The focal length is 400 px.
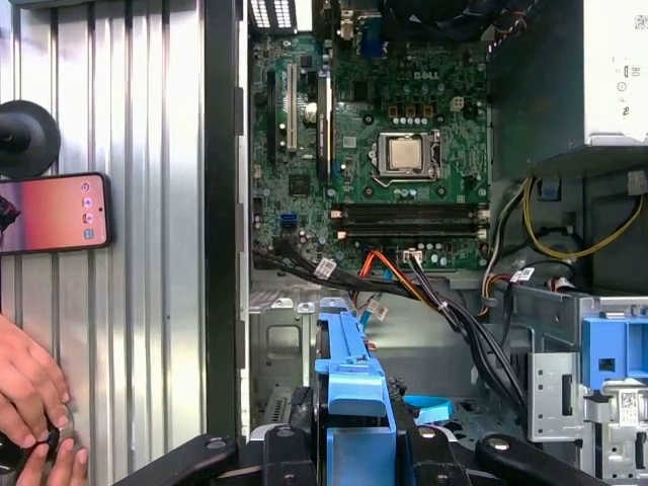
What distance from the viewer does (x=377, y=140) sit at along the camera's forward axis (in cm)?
41.2

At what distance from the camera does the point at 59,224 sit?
0.413 metres

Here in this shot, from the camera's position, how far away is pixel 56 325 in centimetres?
42.8

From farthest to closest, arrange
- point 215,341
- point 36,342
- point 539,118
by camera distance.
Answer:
point 36,342
point 539,118
point 215,341

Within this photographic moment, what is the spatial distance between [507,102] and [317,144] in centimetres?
19.8

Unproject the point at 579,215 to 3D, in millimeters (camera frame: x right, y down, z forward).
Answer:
(273, -35, 424)

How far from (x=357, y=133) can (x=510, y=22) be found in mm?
172

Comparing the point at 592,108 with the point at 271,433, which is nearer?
the point at 271,433

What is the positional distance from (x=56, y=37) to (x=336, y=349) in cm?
47.4

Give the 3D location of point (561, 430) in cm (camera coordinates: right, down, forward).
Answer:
(16.3, 12.6, 27.2)

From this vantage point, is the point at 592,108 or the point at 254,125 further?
the point at 254,125

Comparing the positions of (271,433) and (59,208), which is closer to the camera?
(271,433)

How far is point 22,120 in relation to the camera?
0.416 meters

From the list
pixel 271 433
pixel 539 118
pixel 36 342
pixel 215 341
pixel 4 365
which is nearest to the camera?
pixel 271 433

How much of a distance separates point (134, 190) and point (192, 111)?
10.6cm

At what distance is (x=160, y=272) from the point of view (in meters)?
0.427

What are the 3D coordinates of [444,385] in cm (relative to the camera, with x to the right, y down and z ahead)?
(13.2, 15.0, 43.4)

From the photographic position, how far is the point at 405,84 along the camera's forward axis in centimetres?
41.1

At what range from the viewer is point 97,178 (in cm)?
41.2

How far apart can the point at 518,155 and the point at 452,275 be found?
0.136 metres

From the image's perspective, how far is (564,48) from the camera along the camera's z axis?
29.8cm

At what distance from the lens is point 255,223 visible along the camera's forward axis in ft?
1.330

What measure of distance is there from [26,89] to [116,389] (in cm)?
33.8
